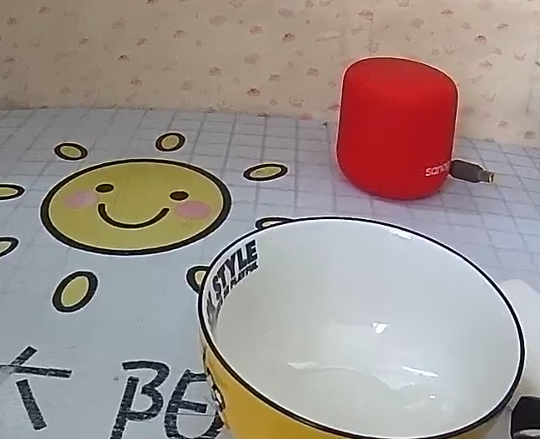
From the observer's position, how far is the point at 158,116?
511mm

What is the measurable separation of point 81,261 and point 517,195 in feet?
1.030

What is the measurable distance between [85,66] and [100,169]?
0.432ft

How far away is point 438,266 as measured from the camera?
24.5 cm

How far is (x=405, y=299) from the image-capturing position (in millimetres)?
252

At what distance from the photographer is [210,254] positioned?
34.5cm

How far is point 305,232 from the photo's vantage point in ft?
0.832

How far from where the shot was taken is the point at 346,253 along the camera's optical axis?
0.841ft

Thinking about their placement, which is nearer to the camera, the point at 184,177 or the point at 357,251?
the point at 357,251

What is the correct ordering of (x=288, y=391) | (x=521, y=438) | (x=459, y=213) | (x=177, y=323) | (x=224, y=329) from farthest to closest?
(x=459, y=213) → (x=177, y=323) → (x=288, y=391) → (x=224, y=329) → (x=521, y=438)

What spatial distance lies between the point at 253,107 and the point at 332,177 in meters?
0.122

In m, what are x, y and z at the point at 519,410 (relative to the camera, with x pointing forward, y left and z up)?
(0.178, -0.081, -0.055)

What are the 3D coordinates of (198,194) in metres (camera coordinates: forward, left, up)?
(0.402, 0.046, 0.016)

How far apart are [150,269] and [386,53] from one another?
0.916ft

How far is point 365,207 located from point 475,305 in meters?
0.178

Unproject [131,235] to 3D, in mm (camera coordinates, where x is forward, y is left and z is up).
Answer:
(355, 81, -9)

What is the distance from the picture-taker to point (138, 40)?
493 millimetres

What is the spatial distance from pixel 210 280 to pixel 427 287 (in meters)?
0.091

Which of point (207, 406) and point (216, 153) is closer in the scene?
point (207, 406)

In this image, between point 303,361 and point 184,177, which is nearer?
point 303,361

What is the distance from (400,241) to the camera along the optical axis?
25.3cm

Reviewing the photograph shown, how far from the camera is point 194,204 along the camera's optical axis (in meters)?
0.391

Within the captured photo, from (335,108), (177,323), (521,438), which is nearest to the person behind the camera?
(521,438)
